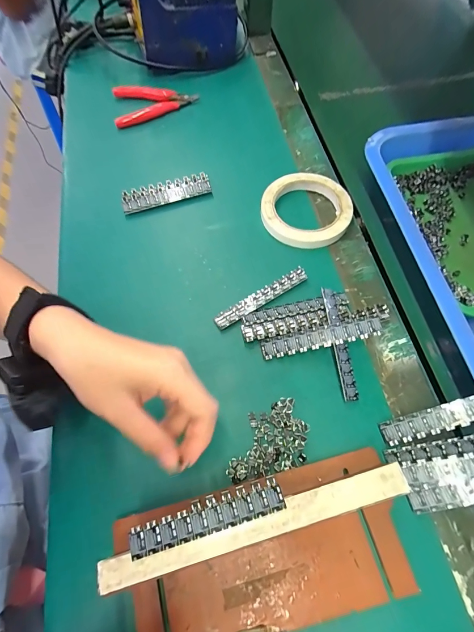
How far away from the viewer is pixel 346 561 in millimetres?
220

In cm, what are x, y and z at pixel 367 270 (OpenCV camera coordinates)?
(14.2, -4.4, 35.4)

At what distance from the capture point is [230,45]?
552mm

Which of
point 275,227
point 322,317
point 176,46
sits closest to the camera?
point 322,317

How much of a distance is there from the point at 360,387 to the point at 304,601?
0.171m

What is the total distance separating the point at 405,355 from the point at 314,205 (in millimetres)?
211

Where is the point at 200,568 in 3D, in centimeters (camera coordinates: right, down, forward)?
(-2.7, 19.1, 21.9)

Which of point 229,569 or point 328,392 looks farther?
point 328,392

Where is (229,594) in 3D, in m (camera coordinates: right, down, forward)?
(-0.005, 0.204, 0.210)

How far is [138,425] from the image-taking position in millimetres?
204

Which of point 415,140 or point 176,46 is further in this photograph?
point 176,46

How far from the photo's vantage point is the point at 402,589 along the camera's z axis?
0.212m

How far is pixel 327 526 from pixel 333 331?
16.2 centimetres

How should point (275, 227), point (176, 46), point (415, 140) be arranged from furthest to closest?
point (176, 46), point (415, 140), point (275, 227)

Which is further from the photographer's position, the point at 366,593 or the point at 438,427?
the point at 438,427

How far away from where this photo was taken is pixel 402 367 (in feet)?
0.983

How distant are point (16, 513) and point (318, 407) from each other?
0.906 ft

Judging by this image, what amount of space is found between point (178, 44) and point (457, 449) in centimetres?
59.8

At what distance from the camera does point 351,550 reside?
22.3 centimetres

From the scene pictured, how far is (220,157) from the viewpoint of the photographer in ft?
2.029

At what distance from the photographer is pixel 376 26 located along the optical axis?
849 millimetres

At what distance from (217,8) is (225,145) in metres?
0.168

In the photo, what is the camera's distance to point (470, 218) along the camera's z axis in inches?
15.01
